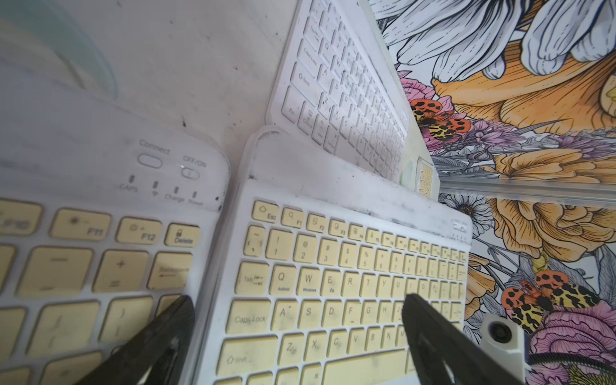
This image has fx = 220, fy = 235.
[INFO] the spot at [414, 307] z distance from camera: 8.8 centimeters
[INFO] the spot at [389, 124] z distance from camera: 27.0 centimeters
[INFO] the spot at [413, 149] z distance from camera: 38.2 centimeters
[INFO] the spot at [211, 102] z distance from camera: 10.5 centimeters
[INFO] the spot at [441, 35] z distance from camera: 26.1 centimeters
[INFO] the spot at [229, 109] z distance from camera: 11.2 centimeters
